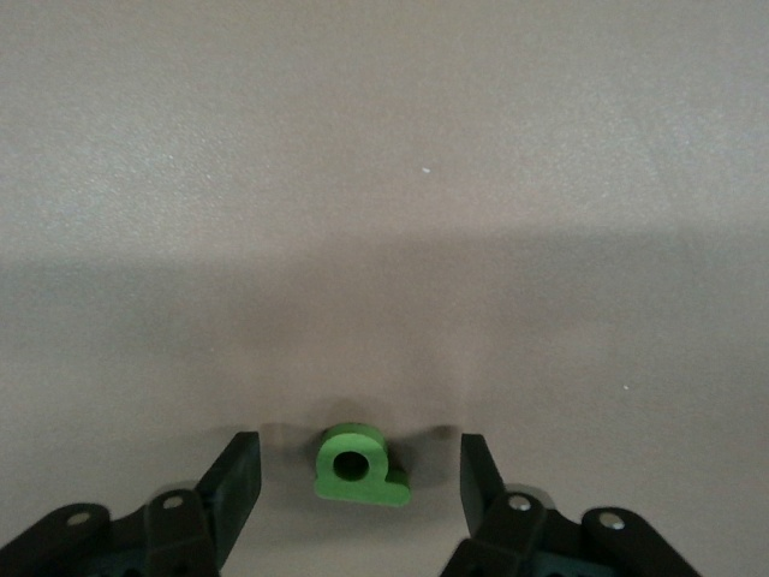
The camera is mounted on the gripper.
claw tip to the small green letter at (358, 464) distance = 7 mm.
